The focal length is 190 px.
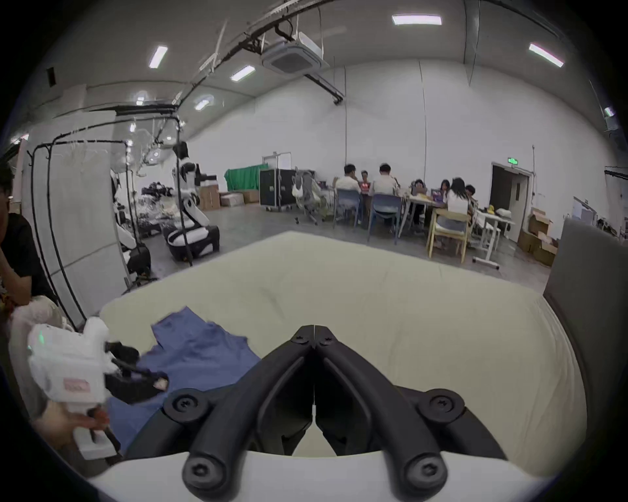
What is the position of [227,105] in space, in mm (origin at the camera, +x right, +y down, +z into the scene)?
(-4113, -6984, 6469)

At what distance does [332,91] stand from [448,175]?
428.6 cm

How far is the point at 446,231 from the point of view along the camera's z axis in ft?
7.09

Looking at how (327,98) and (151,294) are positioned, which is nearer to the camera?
(151,294)

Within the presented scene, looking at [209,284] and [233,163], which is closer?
[209,284]

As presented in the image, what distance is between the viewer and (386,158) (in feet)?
16.34

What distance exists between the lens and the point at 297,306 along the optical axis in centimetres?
64.3

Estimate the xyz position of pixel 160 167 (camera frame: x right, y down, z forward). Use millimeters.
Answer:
(-7632, -4171, 6535)

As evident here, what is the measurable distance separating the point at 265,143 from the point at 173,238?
7.04 meters

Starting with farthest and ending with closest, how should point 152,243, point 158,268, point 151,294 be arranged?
point 152,243 → point 158,268 → point 151,294

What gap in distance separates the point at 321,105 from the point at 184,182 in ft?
19.72

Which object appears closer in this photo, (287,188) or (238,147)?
(287,188)

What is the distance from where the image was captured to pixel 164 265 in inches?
77.82

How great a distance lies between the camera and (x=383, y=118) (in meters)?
4.56

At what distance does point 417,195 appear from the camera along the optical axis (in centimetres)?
344.8

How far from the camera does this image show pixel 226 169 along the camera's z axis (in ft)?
27.94

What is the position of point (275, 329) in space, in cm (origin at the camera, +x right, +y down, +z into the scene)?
(-11.8, 23.9, 53.3)

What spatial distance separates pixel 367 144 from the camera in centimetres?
513.8

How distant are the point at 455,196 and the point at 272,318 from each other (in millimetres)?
2658

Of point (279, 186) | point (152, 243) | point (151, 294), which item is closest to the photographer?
point (151, 294)

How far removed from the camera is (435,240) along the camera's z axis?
8.939 ft

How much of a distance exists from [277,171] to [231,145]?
550.9cm

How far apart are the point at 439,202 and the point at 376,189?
1.06 metres
